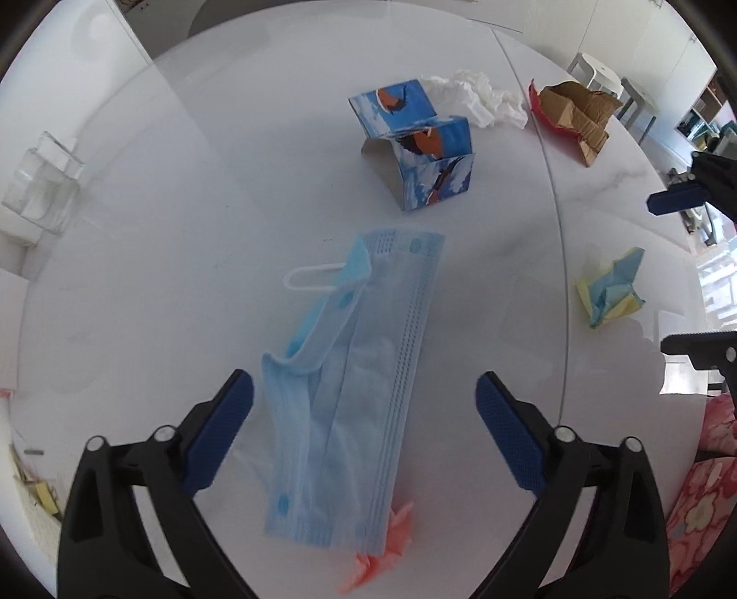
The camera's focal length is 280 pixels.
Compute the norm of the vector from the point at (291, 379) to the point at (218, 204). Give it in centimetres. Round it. 14 centimetres
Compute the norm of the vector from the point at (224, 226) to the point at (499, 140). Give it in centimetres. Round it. 21 centimetres
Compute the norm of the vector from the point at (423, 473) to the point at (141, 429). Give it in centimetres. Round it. 19 centimetres
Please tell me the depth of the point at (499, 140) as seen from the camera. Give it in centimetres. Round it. 17 centimetres
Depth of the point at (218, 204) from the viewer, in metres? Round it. 0.18 metres
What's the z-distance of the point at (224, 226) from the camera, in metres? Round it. 0.17 metres
